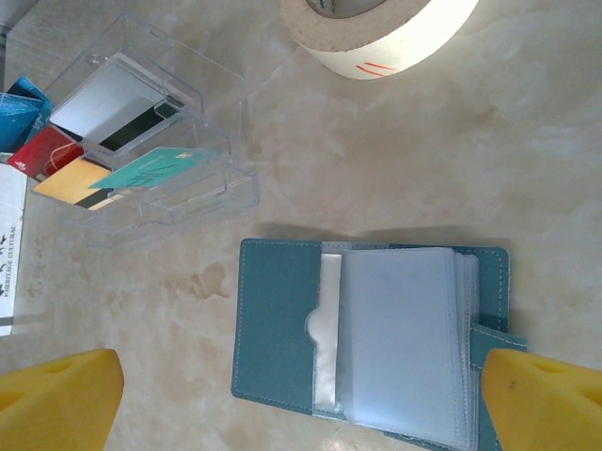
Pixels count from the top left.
How far must the fingertips go to be at the open card holder at <277, 329>?
14.8 cm.
